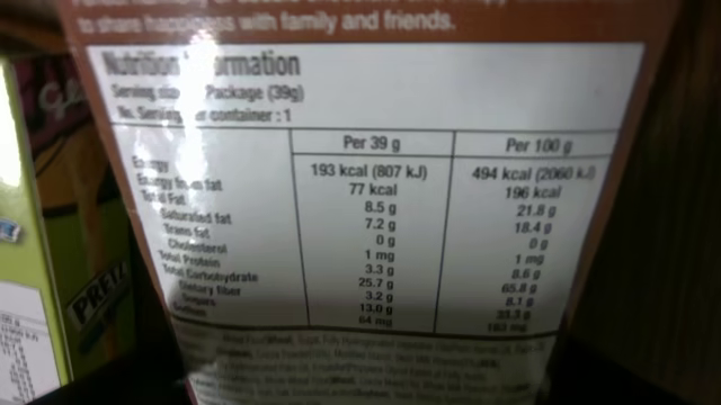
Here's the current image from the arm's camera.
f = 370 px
Estimate the camera's range to the spot at pixel (103,231). (in mm) No need to be exact. Reply in plain English. -> Estimated at 84 millimeters.
I need the actual distance from the spot at pixel (190,269) to the green box at (27,225), not the on-screen one. (in mm) No need to be exact. Reply in plain English. -> roughly 33 millimeters
Range to the green box at (27,225)? (in mm) No need to be exact. Reply in plain English. -> Its depth is about 66 millimeters.
how far behind the spot at pixel (190,269), depth-wise, is the spot at pixel (142,281)? (in mm) No need to be exact. Reply in plain English. -> It's 39 millimeters farther away.
Give the depth of the spot at pixel (245,269) relative to the camera. (in mm) No need to be exact. Reply in plain English. -> 61 millimeters or so.
So how far away from us is the spot at pixel (475,353) in this picture? (in mm) No need to be exact. Reply in plain English. -> It's about 66 millimeters away.
How far is the spot at pixel (344,311) from where the picture was taken? (in mm) No need to be exact. Reply in plain English. -> 64 millimeters.
Guess how far the spot at pixel (86,261) is from the lens. (in mm) No need to be exact. Reply in plain English. -> The spot at pixel (86,261) sits about 81 millimeters away.
